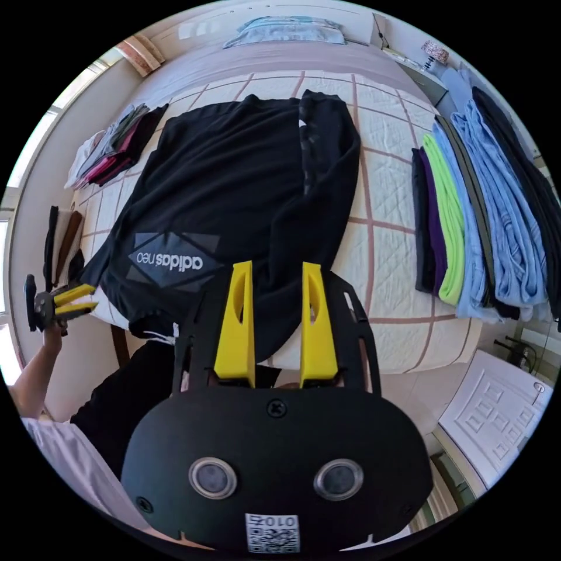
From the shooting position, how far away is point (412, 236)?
7.04 inches

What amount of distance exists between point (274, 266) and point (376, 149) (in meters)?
0.244

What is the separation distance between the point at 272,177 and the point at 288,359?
0.234 metres

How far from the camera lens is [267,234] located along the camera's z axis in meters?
0.186

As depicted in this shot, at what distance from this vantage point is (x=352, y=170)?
17.3 cm

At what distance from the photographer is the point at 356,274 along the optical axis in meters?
0.187

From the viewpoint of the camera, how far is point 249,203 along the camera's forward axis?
0.186 m

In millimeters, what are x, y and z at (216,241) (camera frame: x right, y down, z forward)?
(-80, -53, 191)

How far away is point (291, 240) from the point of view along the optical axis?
0.179m

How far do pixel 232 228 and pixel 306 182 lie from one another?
0.359 ft

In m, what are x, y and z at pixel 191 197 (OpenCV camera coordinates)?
(-0.125, -0.120, 0.190)

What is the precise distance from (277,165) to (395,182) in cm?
17.4

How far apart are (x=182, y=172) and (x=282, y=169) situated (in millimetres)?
155

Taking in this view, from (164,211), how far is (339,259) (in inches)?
10.15

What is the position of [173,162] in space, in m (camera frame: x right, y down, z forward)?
(-0.176, -0.200, 0.189)

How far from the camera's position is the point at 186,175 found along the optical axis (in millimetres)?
188

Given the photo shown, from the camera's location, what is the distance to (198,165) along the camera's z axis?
0.609 ft

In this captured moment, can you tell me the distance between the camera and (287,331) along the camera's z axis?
0.595ft
